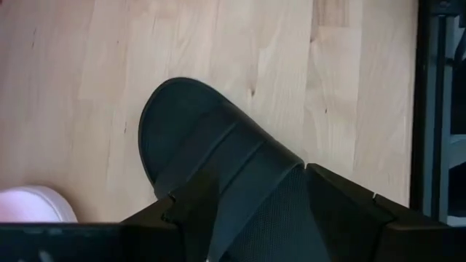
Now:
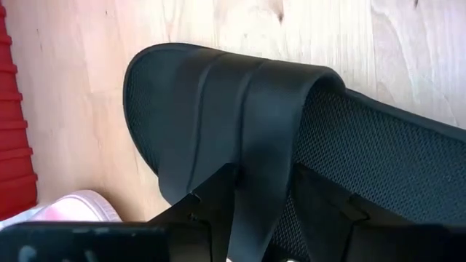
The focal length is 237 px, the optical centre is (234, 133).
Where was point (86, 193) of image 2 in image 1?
[43, 189]
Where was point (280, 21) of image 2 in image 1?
[252, 95]
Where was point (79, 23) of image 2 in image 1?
[86, 40]
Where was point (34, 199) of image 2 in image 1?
out of view
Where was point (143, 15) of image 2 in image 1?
[151, 56]
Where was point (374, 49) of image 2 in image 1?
[302, 128]
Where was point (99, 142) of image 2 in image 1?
[71, 143]
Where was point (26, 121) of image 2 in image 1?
out of view
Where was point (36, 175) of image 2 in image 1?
out of view
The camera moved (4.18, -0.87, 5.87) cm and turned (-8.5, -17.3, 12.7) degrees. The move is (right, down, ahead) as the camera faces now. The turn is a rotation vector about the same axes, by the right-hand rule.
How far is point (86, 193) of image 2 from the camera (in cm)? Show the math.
In image 1: (43, 189)
Lens distortion: small
Without the rotation = (43, 189) rotated by (8.5, 17.3, -12.7) degrees = (153, 173)
Disparity in x = 153 − 86 = 67 px
Pixels from centre = 153 − 234 = -81 px
Depth = (focal length × move right − pixels from centre × move ahead) / disparity = (237 × 4.18 − (-81) × 5.87) / 67 = (990.66 − (-475.47)) / 67 = 1466.13 / 67 = 21.9 cm
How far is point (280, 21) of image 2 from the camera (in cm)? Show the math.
In image 1: (252, 95)
Lens distortion: small
Without the rotation = (252, 95) rotated by (8.5, 17.3, -12.7) degrees = (315, 42)
Disparity in x = 315 − 280 = 35 px
Pixels from centre = 315 − 234 = 81 px
Depth = (focal length × move right − pixels from centre × move ahead) / disparity = (237 × 4.18 − 81 × 5.87) / 35 = (990.66 − 475.47) / 35 = 515.19 / 35 = 14.7 cm
